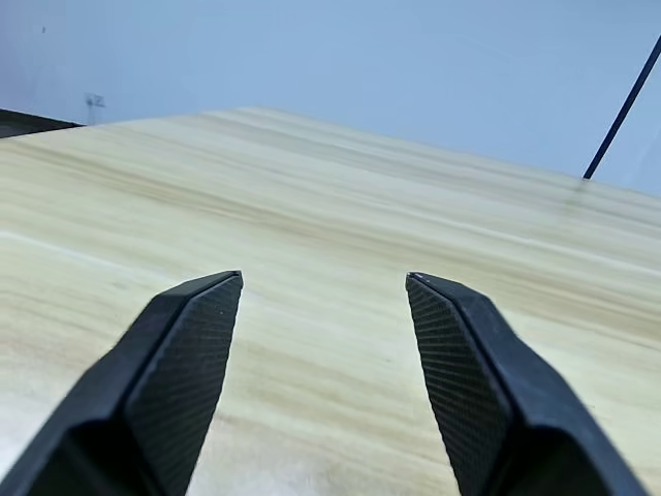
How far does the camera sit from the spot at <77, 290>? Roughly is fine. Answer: Looks like 17 cm.
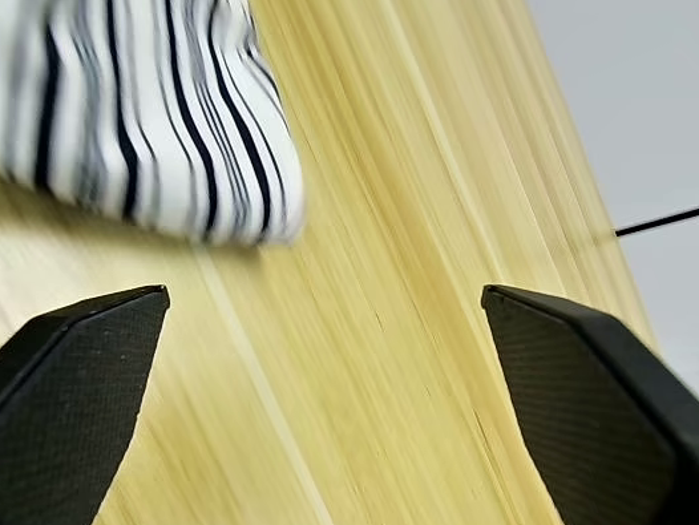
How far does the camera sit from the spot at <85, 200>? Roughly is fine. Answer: Looks like 11 cm.
